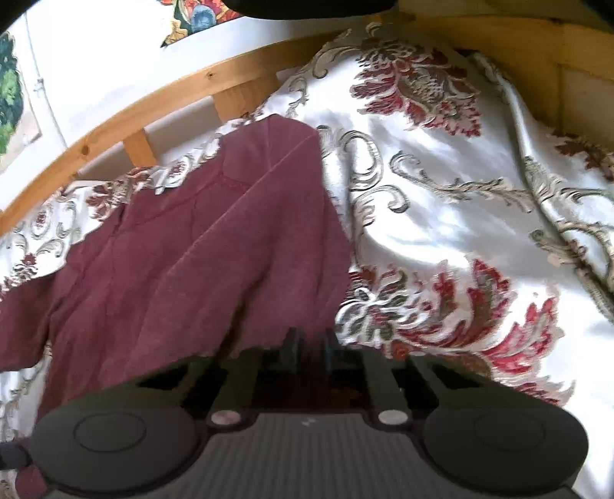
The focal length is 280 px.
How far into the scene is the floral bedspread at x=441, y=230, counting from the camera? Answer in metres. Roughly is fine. The floral bedspread at x=441, y=230 sits about 0.18 metres away.
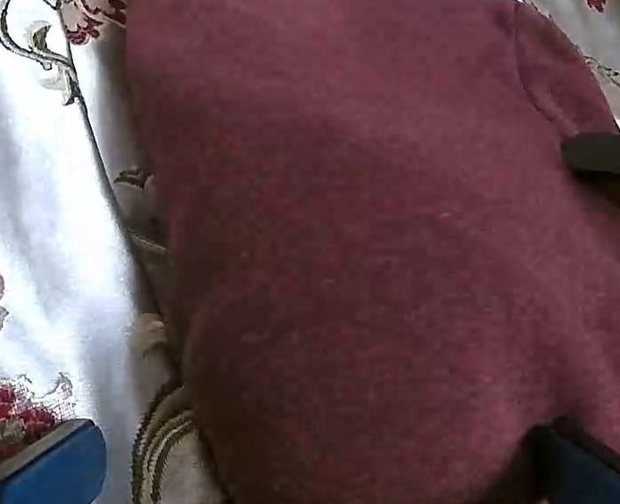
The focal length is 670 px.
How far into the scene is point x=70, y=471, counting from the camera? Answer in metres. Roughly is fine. Point x=70, y=471 sits about 0.12 metres away.
